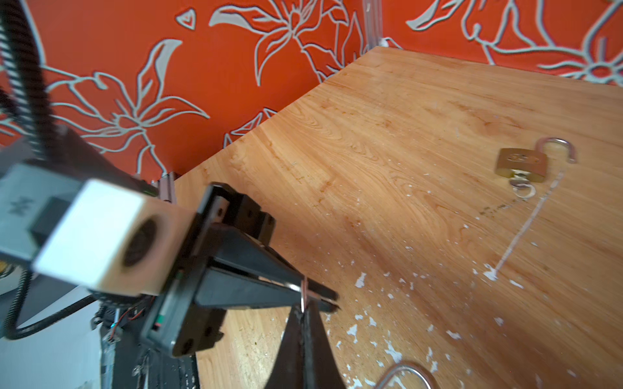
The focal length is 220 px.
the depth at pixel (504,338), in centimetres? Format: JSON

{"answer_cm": 20.7}

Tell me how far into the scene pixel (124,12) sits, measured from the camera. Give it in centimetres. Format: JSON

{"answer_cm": 42.8}

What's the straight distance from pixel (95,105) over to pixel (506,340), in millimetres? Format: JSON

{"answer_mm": 761}

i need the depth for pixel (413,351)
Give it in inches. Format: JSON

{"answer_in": 8.7}

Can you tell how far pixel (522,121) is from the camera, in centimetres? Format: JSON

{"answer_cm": 34.7}

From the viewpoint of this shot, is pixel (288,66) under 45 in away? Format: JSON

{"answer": true}

